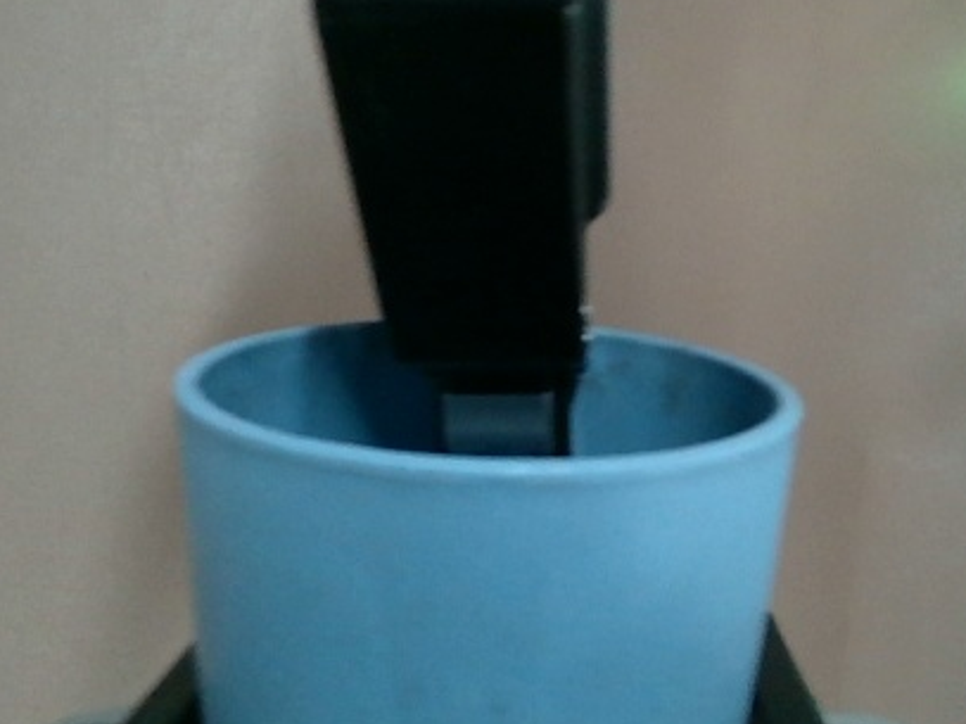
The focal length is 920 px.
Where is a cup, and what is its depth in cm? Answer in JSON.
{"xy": [480, 663], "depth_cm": 9.4}
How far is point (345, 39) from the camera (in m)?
0.103
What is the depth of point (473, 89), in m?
0.106
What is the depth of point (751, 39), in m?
0.607
